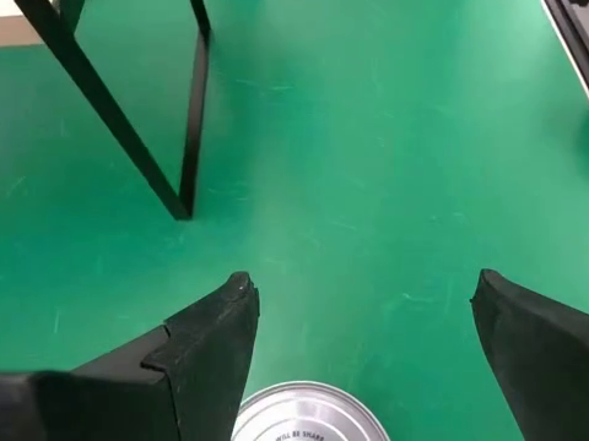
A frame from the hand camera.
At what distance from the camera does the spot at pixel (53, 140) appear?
roughly 32cm

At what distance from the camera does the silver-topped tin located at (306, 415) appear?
roughly 17cm

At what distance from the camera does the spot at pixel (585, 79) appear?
roughly 31cm

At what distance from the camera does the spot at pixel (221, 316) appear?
roughly 8cm

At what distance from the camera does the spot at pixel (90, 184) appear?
roughly 30cm

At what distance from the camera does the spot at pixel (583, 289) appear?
roughly 22cm

